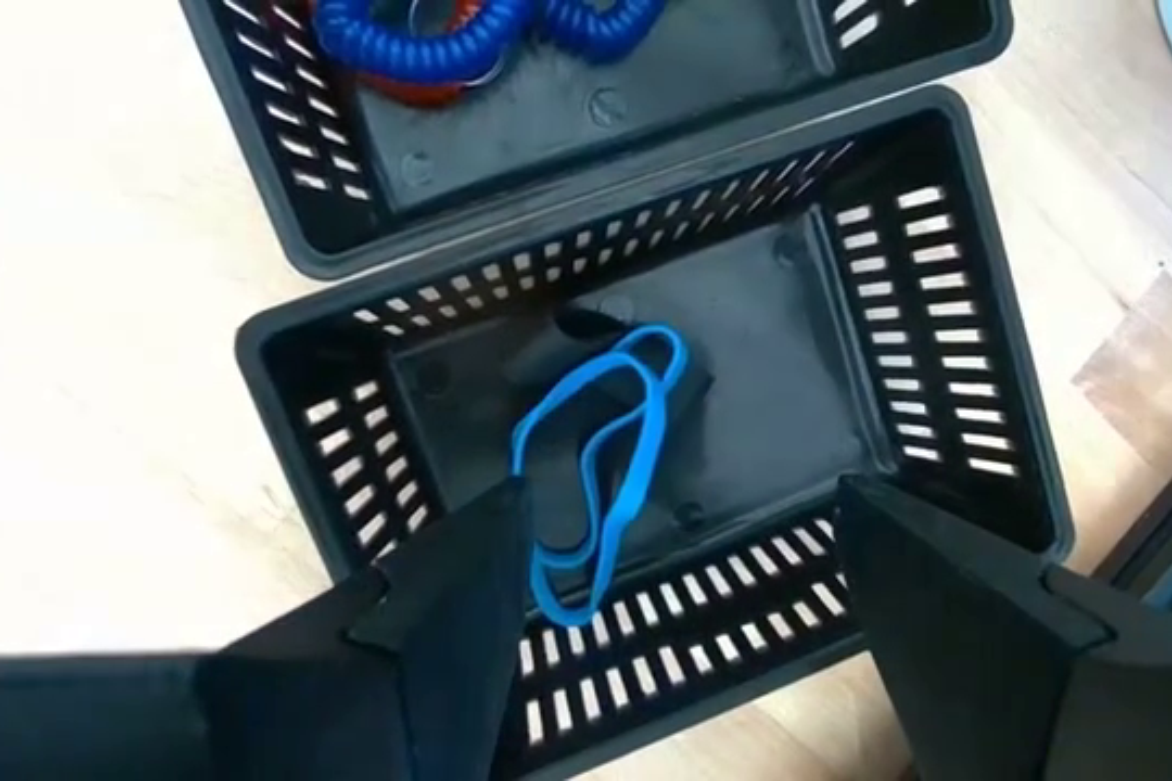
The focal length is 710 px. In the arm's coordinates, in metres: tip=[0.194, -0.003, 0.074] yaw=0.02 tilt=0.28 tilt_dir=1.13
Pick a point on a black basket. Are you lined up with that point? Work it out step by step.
Black basket: at (385, 176)
Where the gripper would land: (628, 424)
Gap right in the image ≈ -0.062 m
Gap up in the image ≈ 0.064 m
Image right, in the arm's axes = (cos(yaw), sin(yaw)) = (cos(0.02), sin(0.02)) = (1.000, 0.020)
Image up, in the arm's axes = (-sin(yaw), cos(yaw)) = (-0.020, 1.000)
Move = gap right × image right + gap up × image up = -0.062 × (1.000, 0.020) + 0.064 × (-0.020, 1.000) = (-0.063, 0.063) m
New position = tip + move = (0.194, -0.003) + (-0.063, 0.063) = (0.131, 0.060) m
Length of the move = √((-0.063)² + 0.063²) = 0.089 m
Lined up (within 0.02 m)? 0.089 ≥ 0.02, so no
